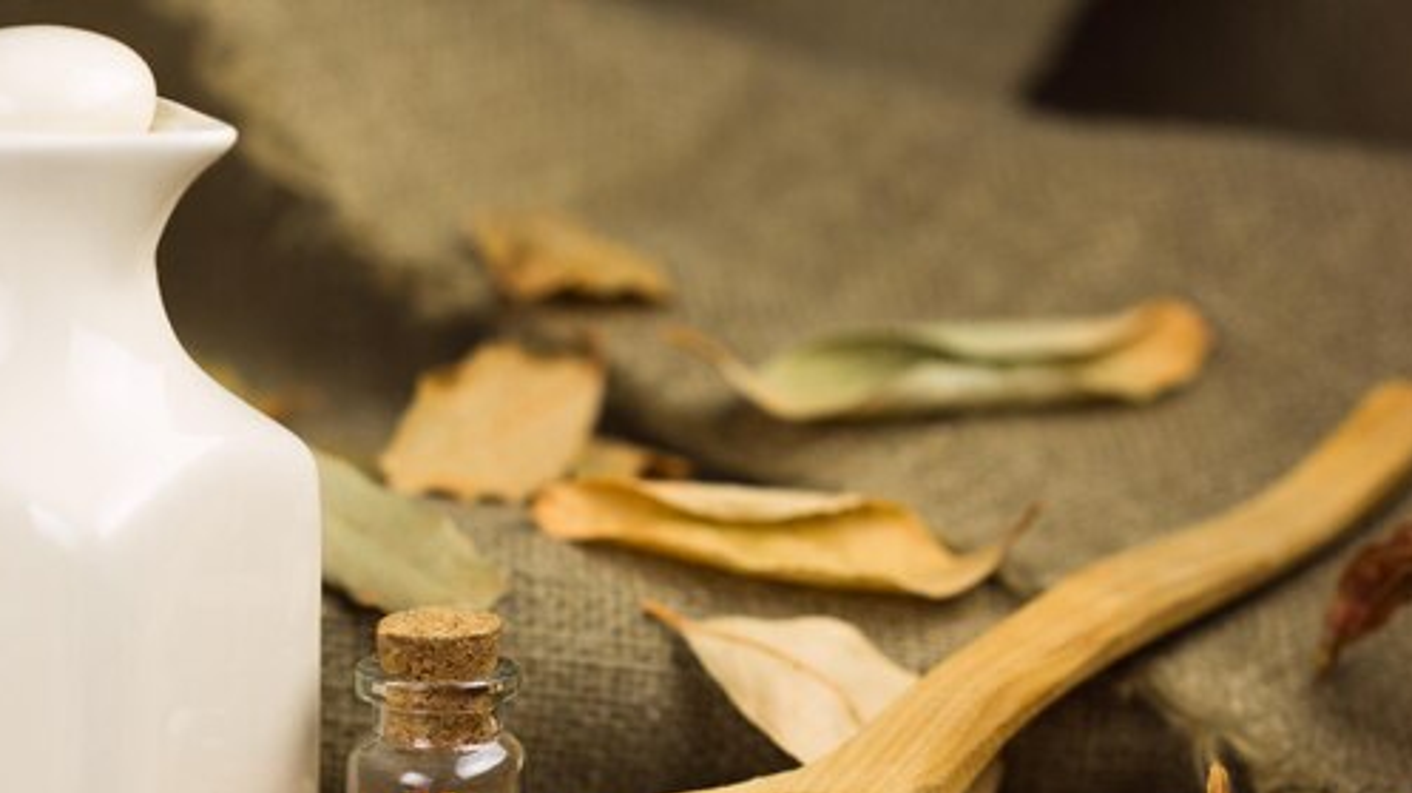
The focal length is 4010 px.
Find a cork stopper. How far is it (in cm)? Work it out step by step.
Location: (438, 643)
Endpoints: (376, 646), (501, 640)
Size in the image = √((501 - 376)² + (646 - 640)²) = 125 px
True size ≈ 1.5 cm
Distance from the camera = focal length × true size / size in the image = 4010 × 1.5 / 125 = 48.1 cm
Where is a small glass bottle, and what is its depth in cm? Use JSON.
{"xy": [427, 780], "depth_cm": 50.4}
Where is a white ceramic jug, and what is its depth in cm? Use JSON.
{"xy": [15, 584], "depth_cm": 46.5}
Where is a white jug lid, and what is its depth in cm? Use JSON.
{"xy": [35, 83], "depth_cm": 46.8}
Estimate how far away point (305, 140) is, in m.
0.673
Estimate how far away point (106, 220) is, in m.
0.474
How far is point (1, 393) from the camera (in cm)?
47.2
